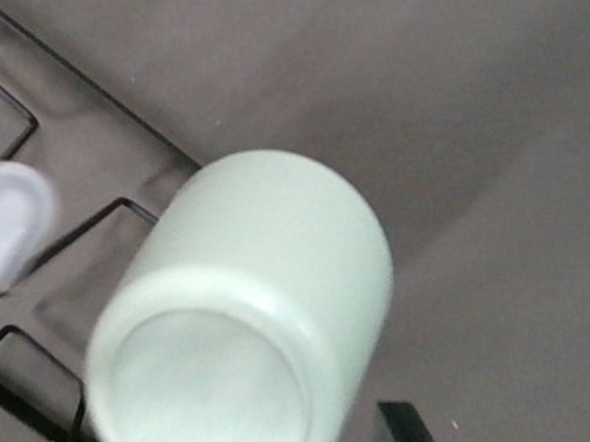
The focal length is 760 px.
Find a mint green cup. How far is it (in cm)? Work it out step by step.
Location: (242, 328)
Endpoints: (124, 274), (358, 390)
Size in pixels = sqrt((358 - 124)^2 + (390 - 274)^2) = 261 px
Real size ≈ 5.7 cm
Depth = focal length * real size / size in pixels = 760 * 5.7 / 261 = 16.6 cm
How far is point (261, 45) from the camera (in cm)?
29.6
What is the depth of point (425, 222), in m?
0.31
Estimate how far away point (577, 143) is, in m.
0.31
